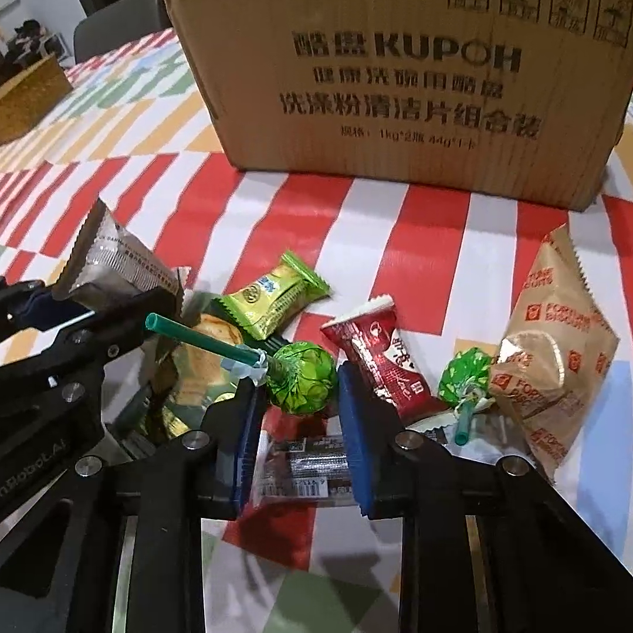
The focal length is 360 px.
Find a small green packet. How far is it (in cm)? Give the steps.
Pixel: (275, 294)
Edges: (234, 323), (314, 270)
Size in pixels = sqrt((314 - 234)**2 + (323 - 270)**2) = 96 px
True size ~ 4.3 cm
Distance = focal length * true size / size in pixels = 360 * 4.3 / 96 = 16.1 cm
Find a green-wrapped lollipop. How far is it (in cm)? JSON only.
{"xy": [300, 376], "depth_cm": 11.0}
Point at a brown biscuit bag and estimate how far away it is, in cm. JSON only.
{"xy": [554, 346], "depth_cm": 9.4}
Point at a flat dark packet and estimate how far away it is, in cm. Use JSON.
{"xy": [301, 469], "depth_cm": 11.5}
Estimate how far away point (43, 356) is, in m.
0.088
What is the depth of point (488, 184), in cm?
17.6
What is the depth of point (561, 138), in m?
0.131
